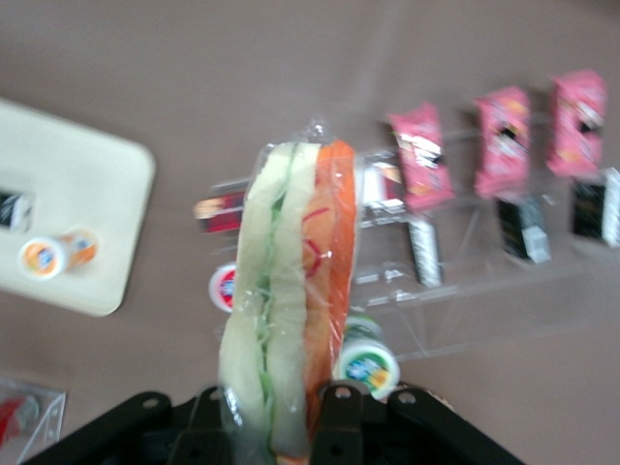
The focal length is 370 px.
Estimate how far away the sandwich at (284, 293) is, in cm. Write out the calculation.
Physical span ≈ 4.1 cm
Edges: (233, 285), (348, 304)
Span in the image = sqrt((348 - 233)^2 + (304 - 285)^2) = 117 px
Distance from the camera = focal length * physical span / span in the image = 370 * 4.1 / 117 = 13.0 cm
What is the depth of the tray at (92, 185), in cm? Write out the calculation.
Physical span ≈ 27.6 cm
Edges: (36, 299), (80, 126)
Span in the image = sqrt((80 - 36)^2 + (299 - 126)^2) = 179 px
Distance from the camera = focal length * physical span / span in the image = 370 * 27.6 / 179 = 57.1 cm
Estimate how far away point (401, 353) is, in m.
0.581
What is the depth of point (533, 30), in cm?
51.1
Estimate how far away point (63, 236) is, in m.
0.513
